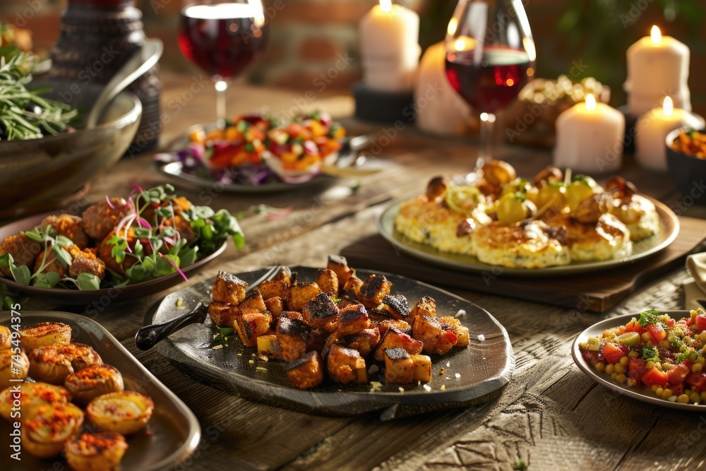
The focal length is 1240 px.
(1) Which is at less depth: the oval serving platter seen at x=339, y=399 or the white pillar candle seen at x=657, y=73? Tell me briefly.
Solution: Pretty sure it's the oval serving platter.
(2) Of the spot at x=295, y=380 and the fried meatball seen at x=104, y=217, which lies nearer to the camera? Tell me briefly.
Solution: Pretty sure it's the spot at x=295, y=380.
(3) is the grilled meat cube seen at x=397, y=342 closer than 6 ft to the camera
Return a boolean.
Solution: True
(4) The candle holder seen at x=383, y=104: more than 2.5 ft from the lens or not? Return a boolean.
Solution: True
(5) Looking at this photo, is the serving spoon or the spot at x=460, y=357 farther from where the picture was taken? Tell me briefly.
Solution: That would be the serving spoon.
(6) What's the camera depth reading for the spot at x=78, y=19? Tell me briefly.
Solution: Maybe 5.0 ft.
